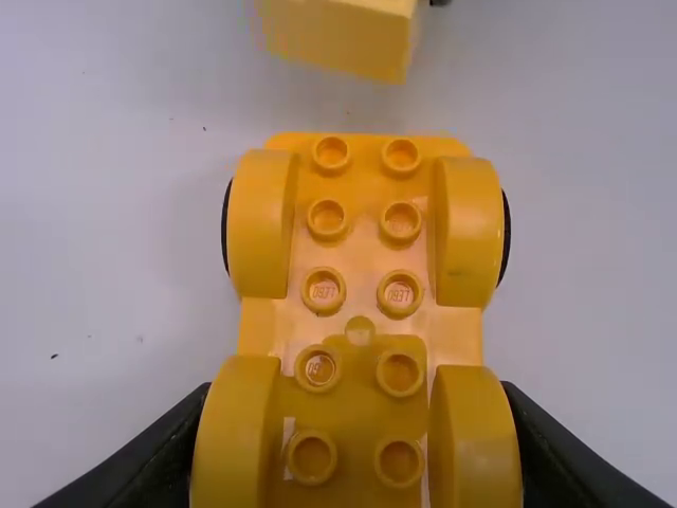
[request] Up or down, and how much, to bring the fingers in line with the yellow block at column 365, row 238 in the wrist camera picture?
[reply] up by 36 mm
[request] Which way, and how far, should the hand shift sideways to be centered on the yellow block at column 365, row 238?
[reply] right by 3 mm
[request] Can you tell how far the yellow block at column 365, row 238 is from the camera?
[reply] approximately 92 mm
